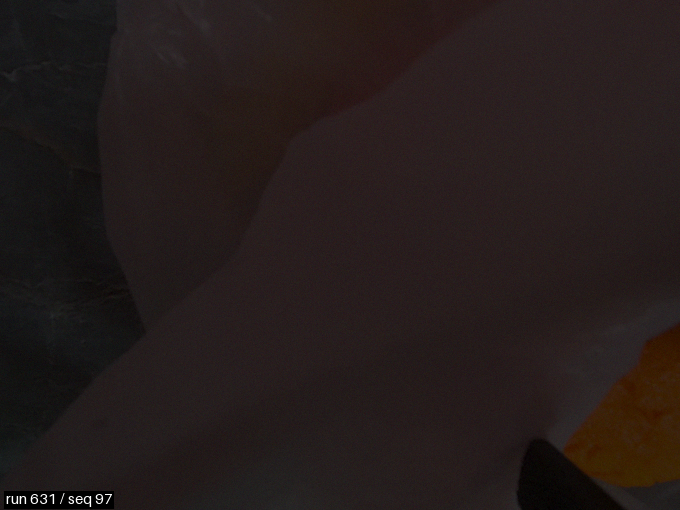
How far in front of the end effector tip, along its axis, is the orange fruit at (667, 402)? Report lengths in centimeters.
1.8 cm
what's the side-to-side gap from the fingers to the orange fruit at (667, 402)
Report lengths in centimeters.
Right by 9.0 cm
